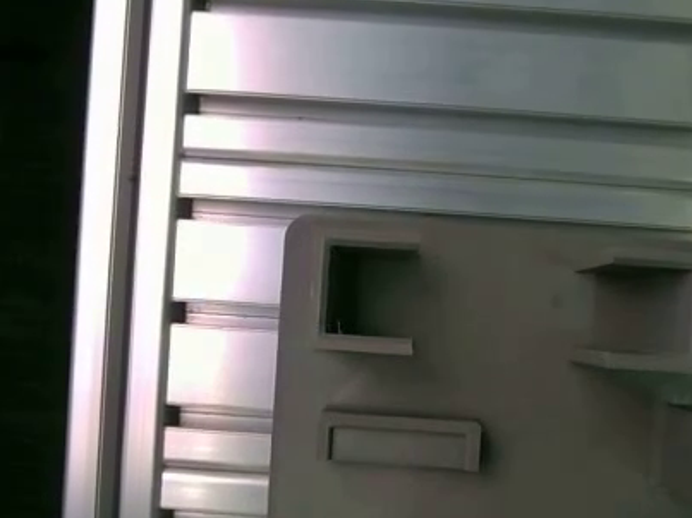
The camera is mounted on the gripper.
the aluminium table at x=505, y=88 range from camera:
0.263 metres
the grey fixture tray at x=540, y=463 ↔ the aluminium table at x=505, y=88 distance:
0.143 metres
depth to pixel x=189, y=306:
0.264 metres
